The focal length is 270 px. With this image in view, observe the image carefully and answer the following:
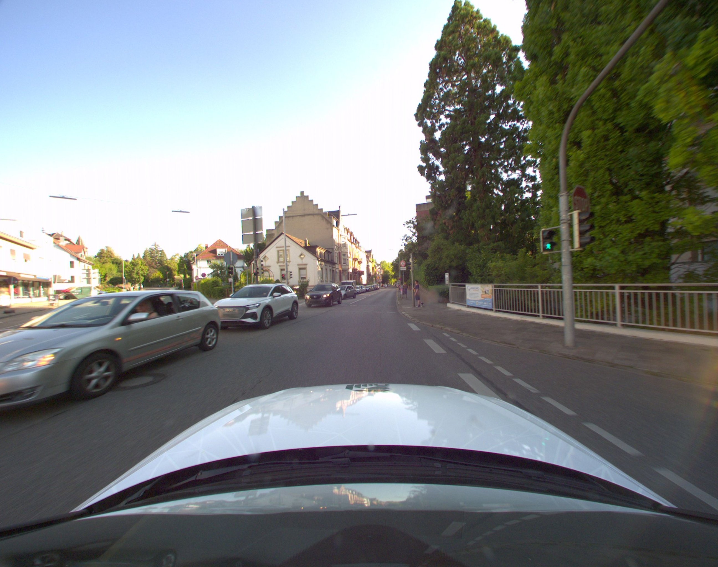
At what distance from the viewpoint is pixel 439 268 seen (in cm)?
2225

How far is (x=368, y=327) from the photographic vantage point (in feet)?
31.8

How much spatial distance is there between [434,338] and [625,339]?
4.47 metres

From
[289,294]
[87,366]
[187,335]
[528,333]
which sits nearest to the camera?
[87,366]

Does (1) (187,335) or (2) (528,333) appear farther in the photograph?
(2) (528,333)

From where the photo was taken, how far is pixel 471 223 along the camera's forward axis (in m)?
27.8

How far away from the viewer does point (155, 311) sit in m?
5.35

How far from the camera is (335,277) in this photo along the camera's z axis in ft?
175

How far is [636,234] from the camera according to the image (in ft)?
26.7

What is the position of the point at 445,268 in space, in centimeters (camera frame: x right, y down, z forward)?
(649, -103, 2137)

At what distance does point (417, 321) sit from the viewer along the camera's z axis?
11163mm

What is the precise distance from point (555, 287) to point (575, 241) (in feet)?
14.9

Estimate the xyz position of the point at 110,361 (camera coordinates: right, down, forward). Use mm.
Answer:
(-3677, 1140, 3899)

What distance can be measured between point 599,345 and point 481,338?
2521mm

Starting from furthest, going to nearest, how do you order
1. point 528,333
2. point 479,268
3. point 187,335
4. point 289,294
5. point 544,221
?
point 479,268 > point 289,294 > point 544,221 > point 528,333 > point 187,335

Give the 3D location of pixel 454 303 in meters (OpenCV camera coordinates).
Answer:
(5.00, 1.20, 14.78)

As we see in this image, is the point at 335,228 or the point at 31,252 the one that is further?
the point at 335,228

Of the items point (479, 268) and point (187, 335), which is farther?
point (479, 268)

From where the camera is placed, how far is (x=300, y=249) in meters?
42.0

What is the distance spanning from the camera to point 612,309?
28.7ft

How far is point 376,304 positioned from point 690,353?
16.4 metres

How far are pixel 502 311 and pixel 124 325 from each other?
1154 cm

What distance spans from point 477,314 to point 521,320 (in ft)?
7.02
